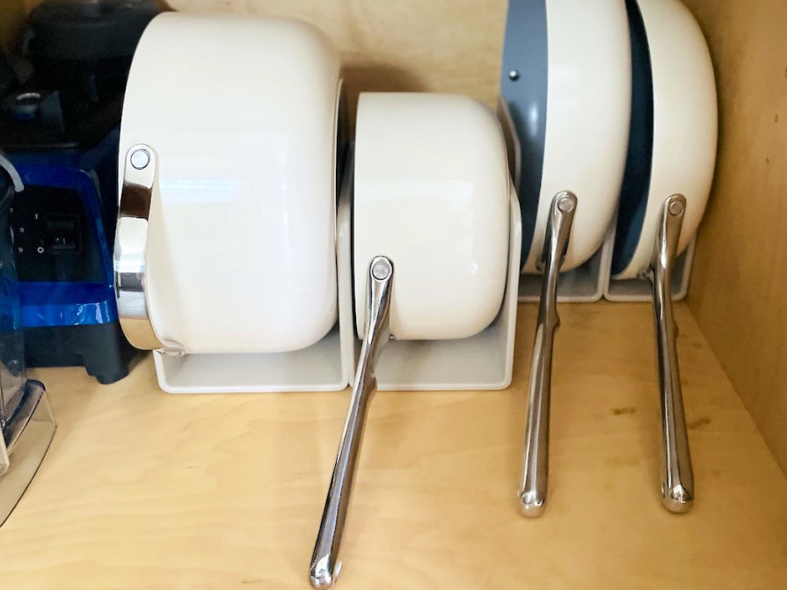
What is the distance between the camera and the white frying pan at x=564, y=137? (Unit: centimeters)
92 centimeters
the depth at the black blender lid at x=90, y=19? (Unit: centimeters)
106 centimeters
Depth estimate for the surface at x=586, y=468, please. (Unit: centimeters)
87 centimeters
